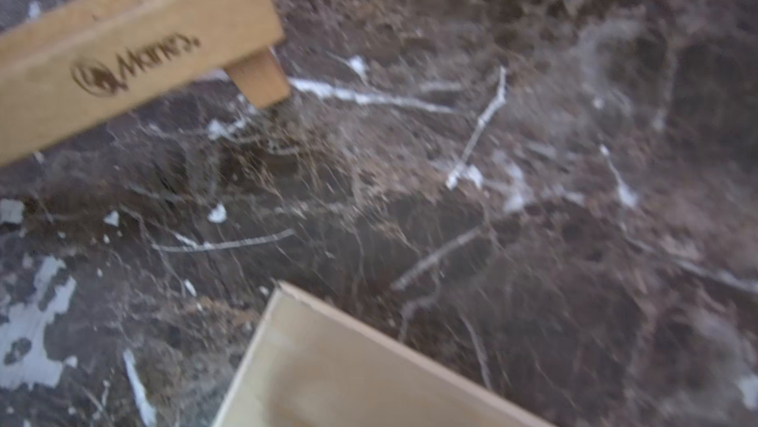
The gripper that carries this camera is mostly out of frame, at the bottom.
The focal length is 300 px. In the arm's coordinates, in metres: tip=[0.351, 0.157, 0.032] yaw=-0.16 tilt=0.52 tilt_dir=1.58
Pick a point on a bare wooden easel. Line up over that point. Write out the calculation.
Bare wooden easel: at (135, 38)
Where the gripper would land: (379, 388)
Gap right in the image ≈ -0.068 m
Gap up in the image ≈ 0.106 m
Image right, in the arm's axes = (cos(yaw), sin(yaw)) = (cos(-0.16), sin(-0.16)) = (0.987, -0.159)
Image up, in the arm's axes = (-sin(yaw), cos(yaw)) = (0.159, 0.987)
Move = gap right · image right + gap up · image up = -0.068 · (0.987, -0.159) + 0.106 · (0.159, 0.987) = (-0.050, 0.115) m
Goal = tip + move = (0.351, 0.157) + (-0.050, 0.115) = (0.301, 0.272) m
Length of the move = √((-0.050)² + 0.115²) = 0.125 m
Lined up already (within 0.02 m)? 0.125 ≥ 0.02, so no
